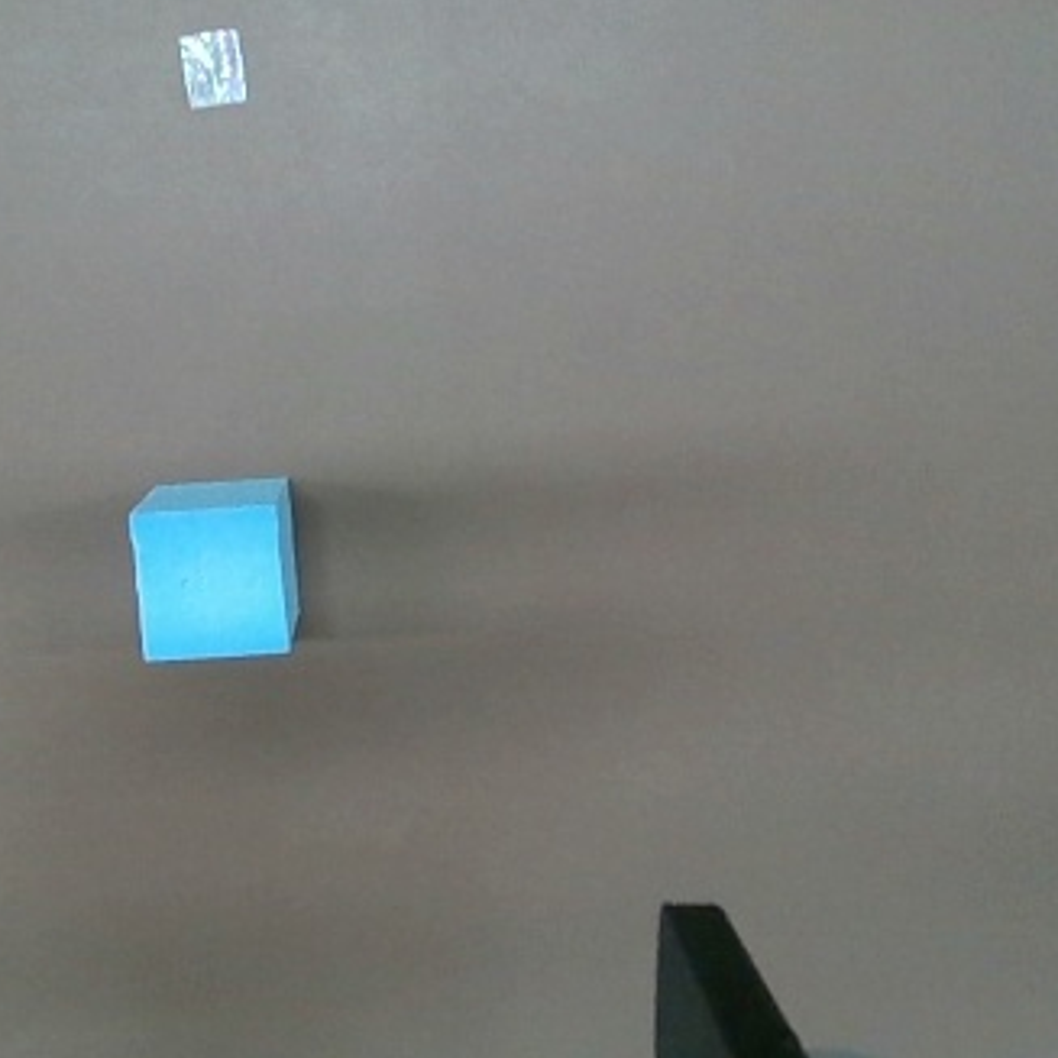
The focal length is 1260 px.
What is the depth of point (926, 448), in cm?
54.4
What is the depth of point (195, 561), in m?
0.481
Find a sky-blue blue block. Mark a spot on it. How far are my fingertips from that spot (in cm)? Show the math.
Where the fingertips would meet: pixel (293, 928), depth ≈ 16.4 cm
Sky-blue blue block: pixel (218, 571), depth ≈ 48.1 cm
Ahead = object depth − fingertip depth = 48.1 − 16.4 = 31.7 cm
Right of the fingertips ≈ -4.9 cm
Down from the fingertips ≈ -1.7 cm
Distance = √(ahead² + right² + down²) = √(31.7² + (-4.9)² + (-1.7)²) = 32.1 cm
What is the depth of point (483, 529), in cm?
55.1
